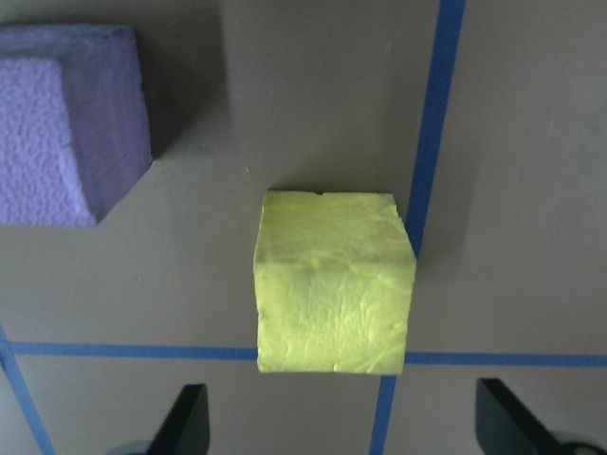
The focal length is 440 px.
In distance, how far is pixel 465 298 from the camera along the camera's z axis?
0.247 metres

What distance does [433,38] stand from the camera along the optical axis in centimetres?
18.1

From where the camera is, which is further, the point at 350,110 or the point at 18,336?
the point at 18,336

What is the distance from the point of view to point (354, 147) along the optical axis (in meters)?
0.204

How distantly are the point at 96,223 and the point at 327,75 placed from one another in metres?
0.110

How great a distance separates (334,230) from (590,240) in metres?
0.143

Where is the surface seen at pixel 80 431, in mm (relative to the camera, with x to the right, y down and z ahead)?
(-161, 146, 310)

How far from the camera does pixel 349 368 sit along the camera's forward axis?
0.187m

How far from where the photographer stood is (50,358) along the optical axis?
10.79 inches

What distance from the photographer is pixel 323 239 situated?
179 mm

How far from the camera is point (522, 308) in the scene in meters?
0.251

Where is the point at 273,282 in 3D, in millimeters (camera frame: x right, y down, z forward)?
(-13, 21, 167)

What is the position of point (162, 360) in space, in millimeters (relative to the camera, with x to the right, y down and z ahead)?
(-90, 84, 274)

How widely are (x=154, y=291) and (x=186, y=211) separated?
5.7cm

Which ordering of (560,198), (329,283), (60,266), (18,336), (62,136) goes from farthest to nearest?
(18,336) → (60,266) → (560,198) → (329,283) → (62,136)

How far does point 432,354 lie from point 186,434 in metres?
0.187

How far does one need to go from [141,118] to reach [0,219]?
0.228 feet

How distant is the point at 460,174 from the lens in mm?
210

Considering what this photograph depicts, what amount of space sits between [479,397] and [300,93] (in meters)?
0.138

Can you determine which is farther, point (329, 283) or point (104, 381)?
point (104, 381)

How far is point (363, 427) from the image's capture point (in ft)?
1.001

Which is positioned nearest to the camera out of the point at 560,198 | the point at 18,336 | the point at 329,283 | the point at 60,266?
the point at 329,283

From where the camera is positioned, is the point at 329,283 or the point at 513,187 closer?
the point at 329,283
